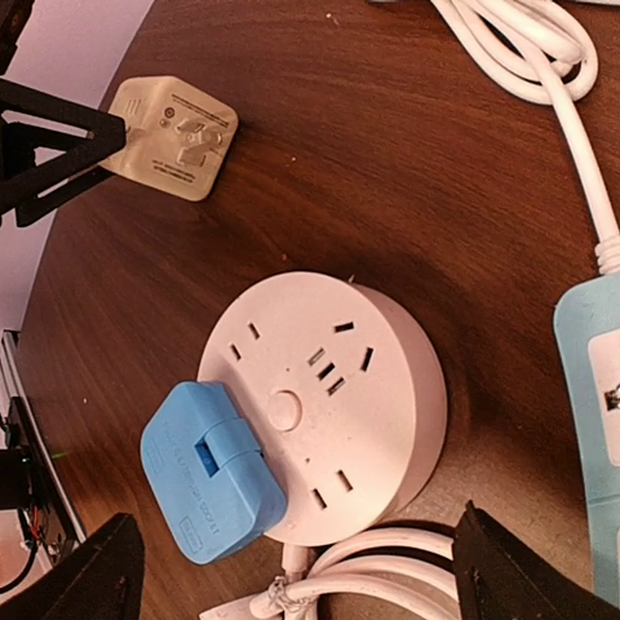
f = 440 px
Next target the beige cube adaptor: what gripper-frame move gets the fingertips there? left by 60mm, up by 87mm and forward by 166mm
